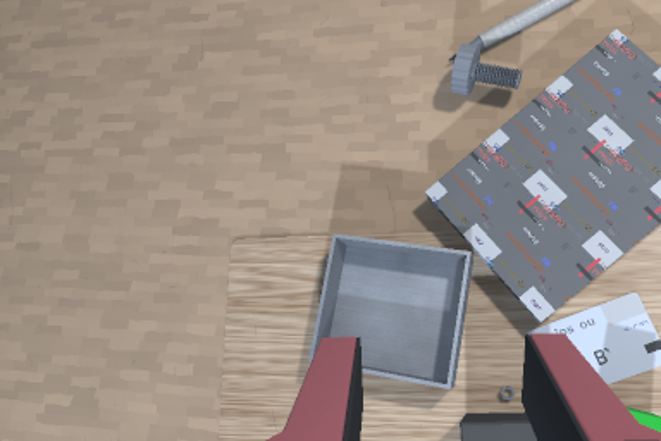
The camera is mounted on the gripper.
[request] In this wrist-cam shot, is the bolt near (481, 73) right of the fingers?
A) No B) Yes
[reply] B)
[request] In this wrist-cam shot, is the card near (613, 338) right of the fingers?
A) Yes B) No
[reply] A)
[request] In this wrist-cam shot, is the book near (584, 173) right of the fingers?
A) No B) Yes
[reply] B)
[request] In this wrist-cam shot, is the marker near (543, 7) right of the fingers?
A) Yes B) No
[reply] A)
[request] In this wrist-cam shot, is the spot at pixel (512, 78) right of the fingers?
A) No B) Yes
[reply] B)
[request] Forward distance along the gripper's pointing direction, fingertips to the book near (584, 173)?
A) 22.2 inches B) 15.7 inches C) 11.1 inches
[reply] C)
